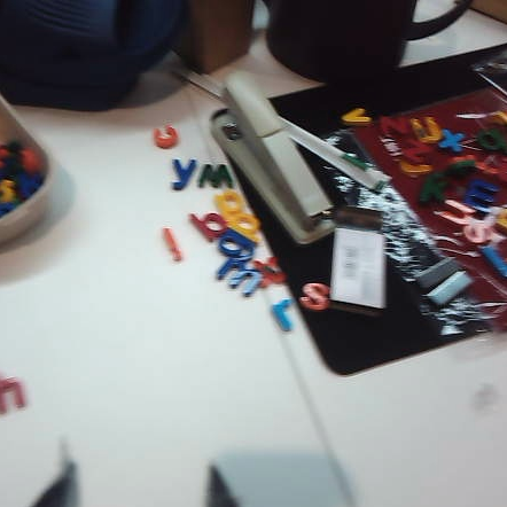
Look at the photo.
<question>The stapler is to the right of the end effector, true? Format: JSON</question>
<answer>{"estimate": true}</answer>
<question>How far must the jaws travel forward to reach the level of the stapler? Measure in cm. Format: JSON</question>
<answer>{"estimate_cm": 37.4}</answer>
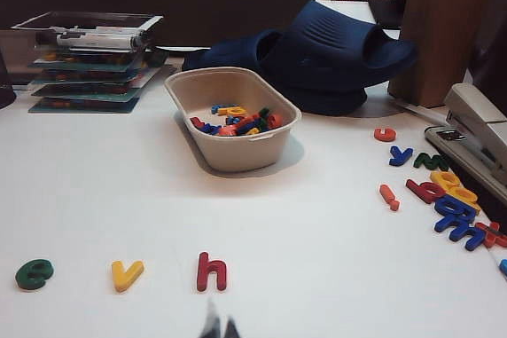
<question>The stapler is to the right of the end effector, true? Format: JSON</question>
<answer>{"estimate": true}</answer>
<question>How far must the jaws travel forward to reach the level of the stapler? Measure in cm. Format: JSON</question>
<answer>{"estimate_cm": 28.7}</answer>
